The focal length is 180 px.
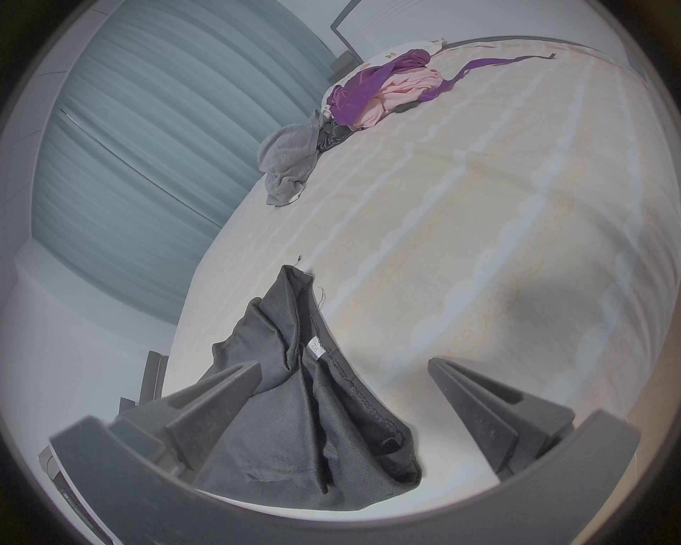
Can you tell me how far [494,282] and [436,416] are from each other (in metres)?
0.08

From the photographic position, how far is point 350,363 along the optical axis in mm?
128

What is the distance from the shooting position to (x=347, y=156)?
1.008ft

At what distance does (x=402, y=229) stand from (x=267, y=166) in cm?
35.9

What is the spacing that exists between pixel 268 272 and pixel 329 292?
0.475 ft

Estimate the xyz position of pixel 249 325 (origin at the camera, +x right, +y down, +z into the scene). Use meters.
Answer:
(-0.115, 0.067, 0.215)

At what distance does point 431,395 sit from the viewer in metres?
0.09

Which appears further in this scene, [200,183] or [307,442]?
[200,183]

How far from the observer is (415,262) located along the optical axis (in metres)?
0.13

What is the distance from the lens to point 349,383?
117 millimetres

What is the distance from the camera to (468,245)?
11.0 cm

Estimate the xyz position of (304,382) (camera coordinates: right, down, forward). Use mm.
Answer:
(-28, 85, 129)

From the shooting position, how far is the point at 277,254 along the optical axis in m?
0.29

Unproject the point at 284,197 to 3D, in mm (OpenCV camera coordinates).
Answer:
(-114, -155, 353)

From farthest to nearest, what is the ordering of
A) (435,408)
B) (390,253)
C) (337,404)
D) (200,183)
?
(200,183)
(390,253)
(337,404)
(435,408)

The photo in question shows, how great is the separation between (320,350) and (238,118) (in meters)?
1.64

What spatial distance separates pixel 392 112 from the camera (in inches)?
11.53

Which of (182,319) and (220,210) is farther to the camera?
(220,210)

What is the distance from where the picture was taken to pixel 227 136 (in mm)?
1046

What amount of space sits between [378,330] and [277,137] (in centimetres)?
48.5

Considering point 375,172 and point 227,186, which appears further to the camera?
point 227,186

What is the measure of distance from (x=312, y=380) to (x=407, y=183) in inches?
8.01

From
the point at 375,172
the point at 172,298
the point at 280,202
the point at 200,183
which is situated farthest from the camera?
the point at 172,298
